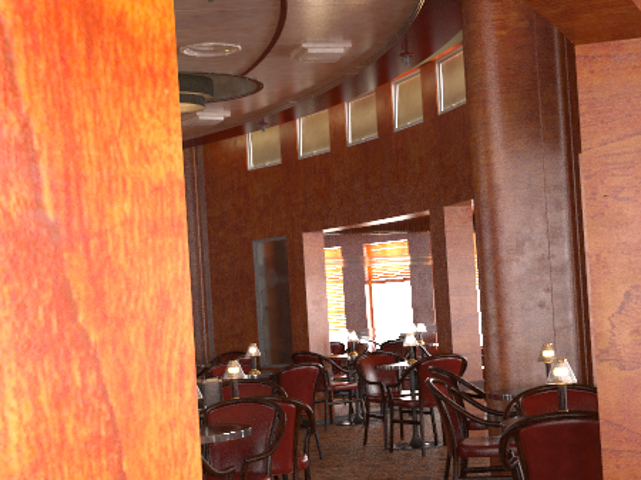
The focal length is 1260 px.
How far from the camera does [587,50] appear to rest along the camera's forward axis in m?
4.05

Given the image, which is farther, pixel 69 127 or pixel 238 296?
pixel 238 296

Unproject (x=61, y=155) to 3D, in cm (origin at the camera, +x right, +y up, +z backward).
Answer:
(-28, 9, -140)

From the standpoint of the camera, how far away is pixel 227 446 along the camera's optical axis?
6.45 m

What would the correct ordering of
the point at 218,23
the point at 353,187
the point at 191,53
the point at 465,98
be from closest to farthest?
1. the point at 218,23
2. the point at 191,53
3. the point at 465,98
4. the point at 353,187

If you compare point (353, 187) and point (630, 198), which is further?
point (353, 187)

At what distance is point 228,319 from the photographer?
1472 cm

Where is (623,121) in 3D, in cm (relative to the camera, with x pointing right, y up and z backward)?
(97, 38, -400)

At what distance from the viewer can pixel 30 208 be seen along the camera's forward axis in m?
1.36

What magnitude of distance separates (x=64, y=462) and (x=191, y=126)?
12.0 meters

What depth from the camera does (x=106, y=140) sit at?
1451mm

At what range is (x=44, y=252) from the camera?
1365mm

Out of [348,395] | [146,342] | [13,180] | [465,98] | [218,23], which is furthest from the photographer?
[348,395]

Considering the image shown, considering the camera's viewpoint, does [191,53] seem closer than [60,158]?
No

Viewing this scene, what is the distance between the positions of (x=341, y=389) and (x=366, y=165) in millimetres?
2324

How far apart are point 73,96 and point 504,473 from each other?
652 cm

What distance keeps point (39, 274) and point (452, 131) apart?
9420 mm

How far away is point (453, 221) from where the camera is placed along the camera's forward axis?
35.7 feet

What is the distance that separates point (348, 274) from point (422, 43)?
16.5ft

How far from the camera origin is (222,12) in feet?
27.3

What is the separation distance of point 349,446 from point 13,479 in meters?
10.0

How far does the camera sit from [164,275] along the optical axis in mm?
1508

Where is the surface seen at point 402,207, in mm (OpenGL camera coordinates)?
(764, 304, -11729)
